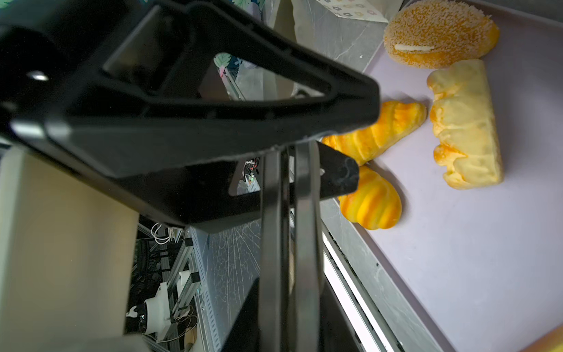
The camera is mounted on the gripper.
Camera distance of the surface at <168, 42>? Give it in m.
Approx. 0.074 m.
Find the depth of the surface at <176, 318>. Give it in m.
Approx. 0.882 m.
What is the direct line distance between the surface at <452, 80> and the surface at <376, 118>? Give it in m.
Approx. 0.189 m.
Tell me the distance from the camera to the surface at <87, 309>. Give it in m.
Approx. 0.080 m.
